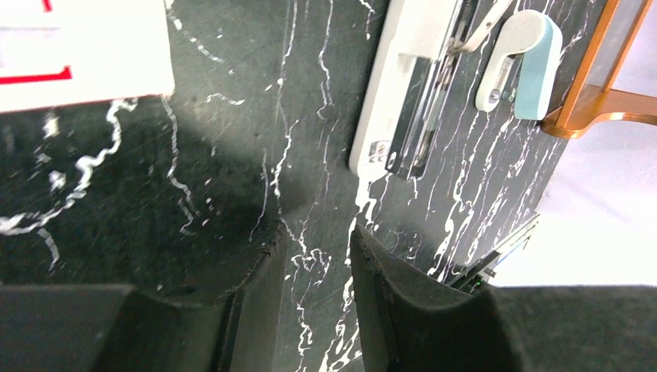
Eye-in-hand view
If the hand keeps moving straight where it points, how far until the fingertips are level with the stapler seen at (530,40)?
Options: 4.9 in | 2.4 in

4.9 in

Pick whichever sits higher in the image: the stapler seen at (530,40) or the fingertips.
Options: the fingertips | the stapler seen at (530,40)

the stapler seen at (530,40)

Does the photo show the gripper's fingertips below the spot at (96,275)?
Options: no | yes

no

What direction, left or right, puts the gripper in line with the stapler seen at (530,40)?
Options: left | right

right

